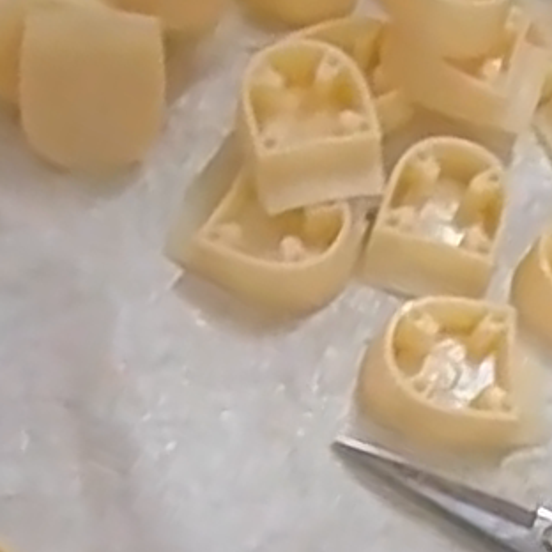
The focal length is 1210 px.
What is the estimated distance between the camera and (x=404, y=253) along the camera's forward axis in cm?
43.3

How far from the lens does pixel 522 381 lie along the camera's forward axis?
0.414 metres

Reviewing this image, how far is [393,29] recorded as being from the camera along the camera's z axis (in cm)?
45.3

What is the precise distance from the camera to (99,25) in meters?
0.404

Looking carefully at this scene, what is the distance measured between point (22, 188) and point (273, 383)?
4.59 inches

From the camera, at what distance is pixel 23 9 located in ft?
1.359

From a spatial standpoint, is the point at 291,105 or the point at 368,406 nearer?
the point at 368,406

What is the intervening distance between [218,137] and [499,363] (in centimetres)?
14.1

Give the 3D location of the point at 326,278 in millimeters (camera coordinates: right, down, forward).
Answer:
(18, 1, 424)

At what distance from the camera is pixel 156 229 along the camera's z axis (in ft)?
1.448

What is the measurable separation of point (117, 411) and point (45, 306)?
0.155 ft

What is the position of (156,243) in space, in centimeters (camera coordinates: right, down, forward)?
(-4.3, -1.2, 43.8)

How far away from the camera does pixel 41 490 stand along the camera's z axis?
381mm

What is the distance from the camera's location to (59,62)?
411mm

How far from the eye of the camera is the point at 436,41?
447 mm

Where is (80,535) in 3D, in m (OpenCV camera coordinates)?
(-0.060, 0.080, 0.375)

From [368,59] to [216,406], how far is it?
16.0 cm

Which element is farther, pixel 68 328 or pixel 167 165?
pixel 167 165

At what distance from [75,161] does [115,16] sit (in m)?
0.064

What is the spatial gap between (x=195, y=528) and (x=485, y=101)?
0.638ft
